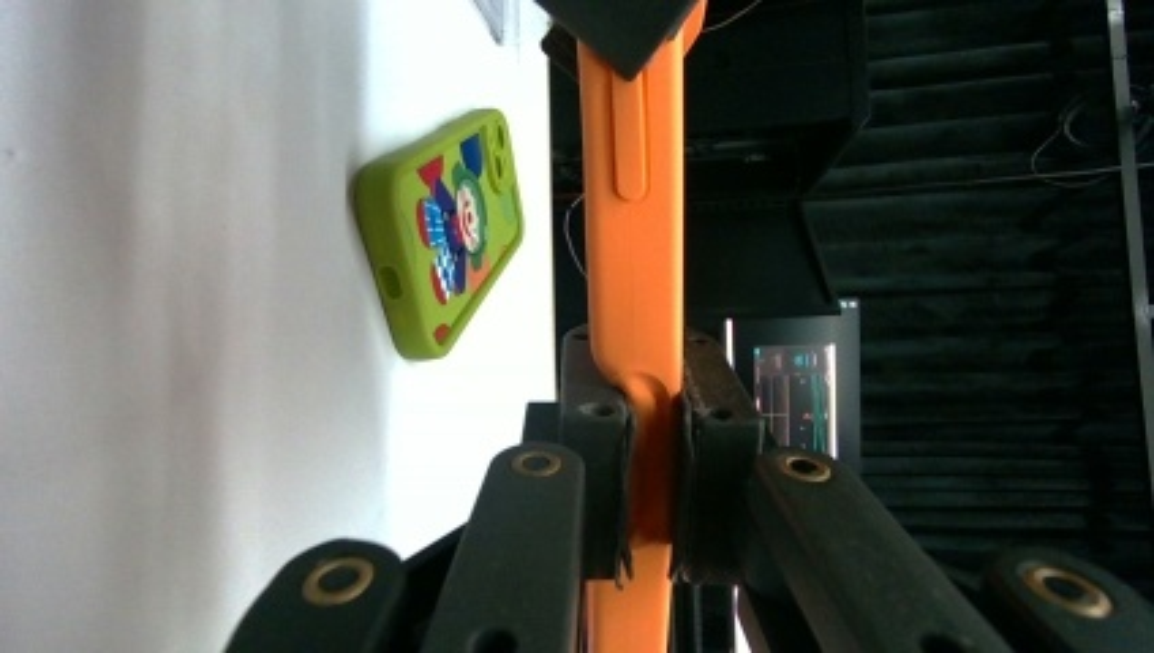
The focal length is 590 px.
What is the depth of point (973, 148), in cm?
178.8
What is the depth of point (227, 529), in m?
0.14
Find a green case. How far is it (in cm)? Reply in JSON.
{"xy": [434, 191], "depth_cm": 23.2}
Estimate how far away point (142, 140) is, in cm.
12.0
